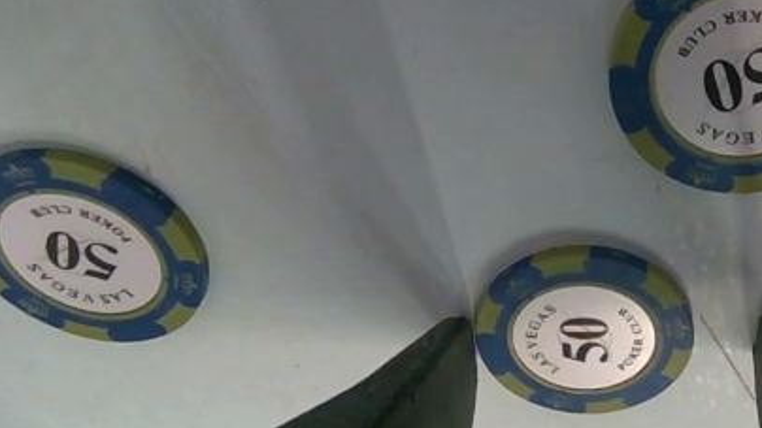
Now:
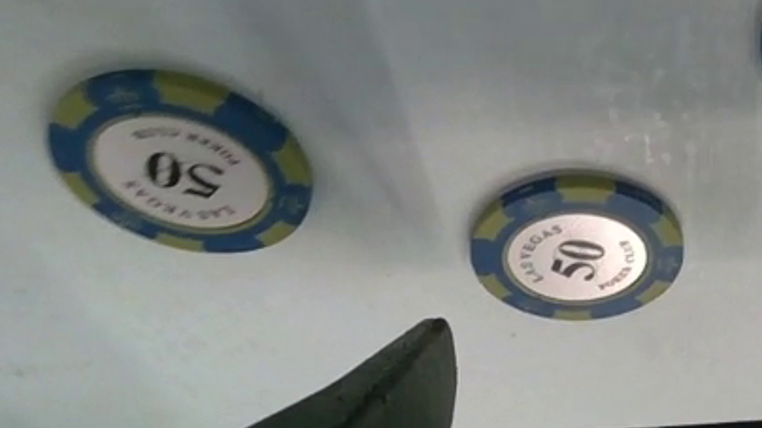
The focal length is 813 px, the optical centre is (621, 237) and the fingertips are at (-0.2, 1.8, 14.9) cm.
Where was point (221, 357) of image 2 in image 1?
out of view
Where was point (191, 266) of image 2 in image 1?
[103, 358]
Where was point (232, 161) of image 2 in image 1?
[124, 238]
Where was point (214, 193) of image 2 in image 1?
[111, 274]
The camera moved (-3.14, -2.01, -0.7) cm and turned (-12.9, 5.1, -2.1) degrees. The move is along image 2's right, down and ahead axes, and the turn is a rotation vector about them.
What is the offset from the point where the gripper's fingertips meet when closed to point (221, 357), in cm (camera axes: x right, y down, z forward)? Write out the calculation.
Same point in image 1: out of view, so can't triangulate
Depth by eye: about 17.9 cm
Right of the camera = (x - centre x) * depth / focal length = (221 - 621) * 17.9 / 813 = -8.8 cm
Down from the camera = (y - centre y) * depth / focal length = (357 - 237) * 17.9 / 813 = 2.6 cm
Offset = (right, down, depth) - fingertips = (-8.8, 2.6, 17.9) - (-0.2, 1.8, 14.9) = (-8.6, 0.8, 3.0) cm
Between the fingers? no
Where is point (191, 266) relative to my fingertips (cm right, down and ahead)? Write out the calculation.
Same point in image 1: (103, 358)
Lens distortion: small
Without the rotation = (103, 358) rotated by (12.9, -5.1, 2.1) degrees = (-3, 154)
Shift in x = -3 - 191 = -194 px
Pixels from centre = -3 - 621 = -624 px
Depth = (focal length * move right - pixels from centre * move ahead) / shift = (813 * (-3.14) - (-624) * (-0.7)) / (-194) = (-2552.82 - 436.8) / (-194) = -2989.62 / (-194) = 15.4 cm
Right of the camera = (x - centre x) * depth / focal length = (191 - 621) * 15.4 / 813 = -8.1 cm
Down from the camera = (y - centre y) * depth / focal length = (266 - 237) * 15.4 / 813 = 0.5 cm
Offset = (right, down, depth) - fingertips = (-8.1, 0.5, 15.4) - (-0.2, 1.8, 14.9) = (-7.9, -1.3, 0.5) cm
Between the fingers? no
